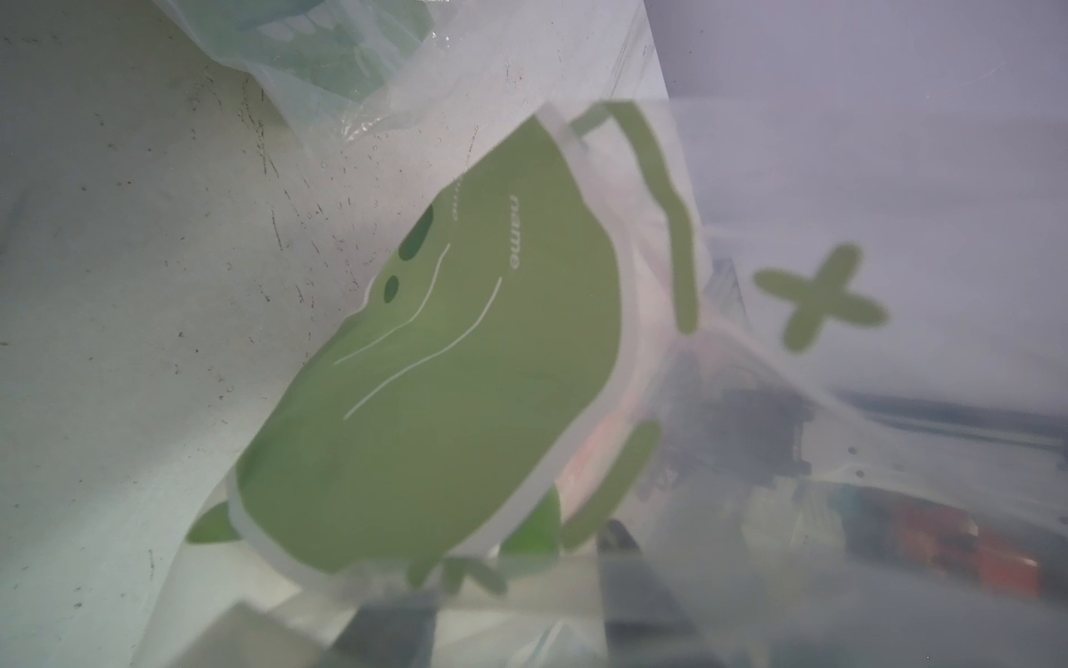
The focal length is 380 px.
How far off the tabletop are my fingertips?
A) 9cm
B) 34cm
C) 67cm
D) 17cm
D)
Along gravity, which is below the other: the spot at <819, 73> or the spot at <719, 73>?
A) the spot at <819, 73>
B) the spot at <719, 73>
B)
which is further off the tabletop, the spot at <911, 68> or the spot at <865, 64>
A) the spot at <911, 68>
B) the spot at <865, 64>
A)
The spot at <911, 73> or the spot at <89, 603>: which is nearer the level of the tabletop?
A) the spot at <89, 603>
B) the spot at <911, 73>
A)
